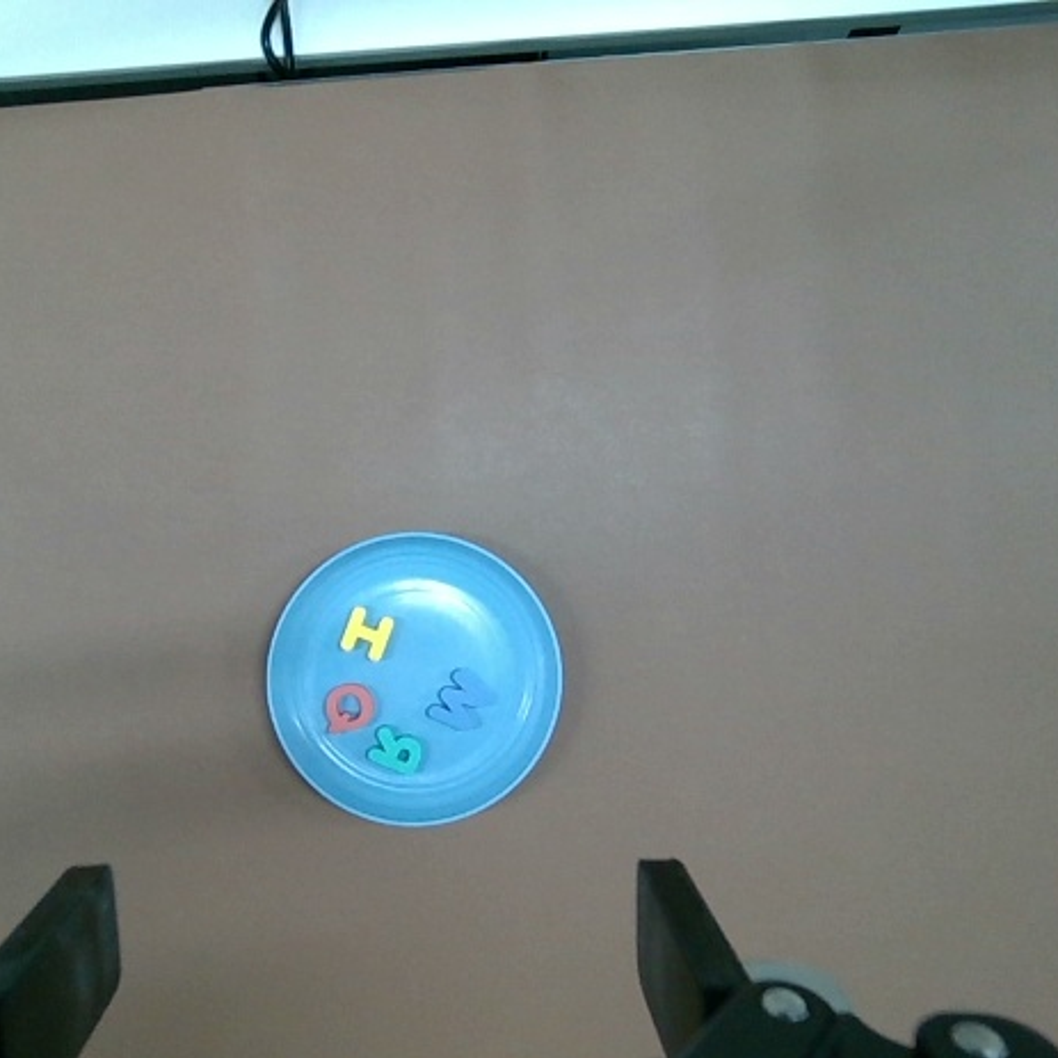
The blue plate near <414, 652> is approximately 0.20 m in width.
